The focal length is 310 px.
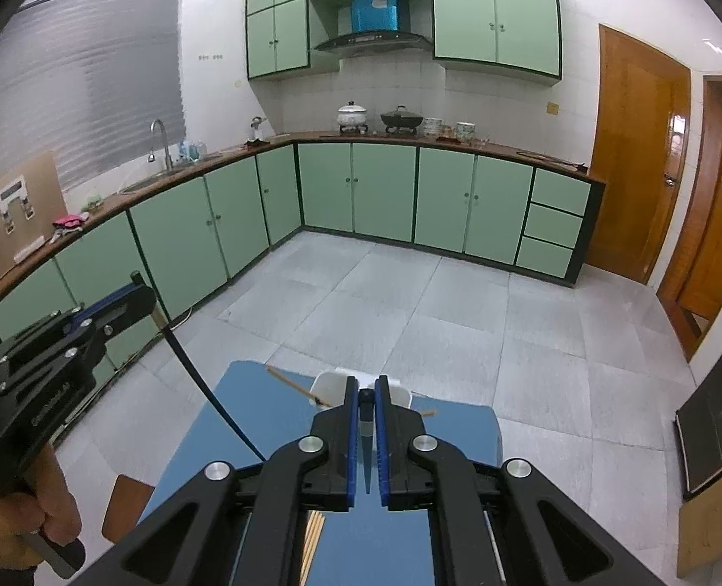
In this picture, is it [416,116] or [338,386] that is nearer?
[338,386]

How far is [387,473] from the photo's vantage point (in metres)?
0.067

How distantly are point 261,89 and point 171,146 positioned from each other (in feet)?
3.462

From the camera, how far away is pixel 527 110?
65.54 inches

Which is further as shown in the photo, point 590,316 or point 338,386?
point 590,316

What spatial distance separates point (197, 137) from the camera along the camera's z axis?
179.2cm

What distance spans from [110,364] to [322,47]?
2.368 m

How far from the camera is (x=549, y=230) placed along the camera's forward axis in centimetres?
162.1

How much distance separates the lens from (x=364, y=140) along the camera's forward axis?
184.7cm

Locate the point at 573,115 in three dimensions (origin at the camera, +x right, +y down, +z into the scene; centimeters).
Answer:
(152.0, -131.4, 150.7)

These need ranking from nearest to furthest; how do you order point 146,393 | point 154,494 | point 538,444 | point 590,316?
point 154,494 < point 538,444 < point 146,393 < point 590,316

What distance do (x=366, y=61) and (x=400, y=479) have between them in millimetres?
2703

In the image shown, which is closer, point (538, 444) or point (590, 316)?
point (538, 444)

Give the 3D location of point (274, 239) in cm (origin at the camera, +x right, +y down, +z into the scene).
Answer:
(-64.0, -39.8, 217.3)

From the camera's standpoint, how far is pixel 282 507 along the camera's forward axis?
0.050 m

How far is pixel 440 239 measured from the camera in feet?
6.642

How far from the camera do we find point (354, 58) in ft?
6.425

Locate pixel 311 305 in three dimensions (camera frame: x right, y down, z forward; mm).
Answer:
(-274, 66, 1659)

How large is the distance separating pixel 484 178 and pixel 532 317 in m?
0.875

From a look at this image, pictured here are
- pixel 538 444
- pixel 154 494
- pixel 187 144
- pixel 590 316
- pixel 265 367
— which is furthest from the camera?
pixel 187 144

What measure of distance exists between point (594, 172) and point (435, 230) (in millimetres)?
1326

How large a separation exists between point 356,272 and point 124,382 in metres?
1.530

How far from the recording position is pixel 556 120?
62.97 inches
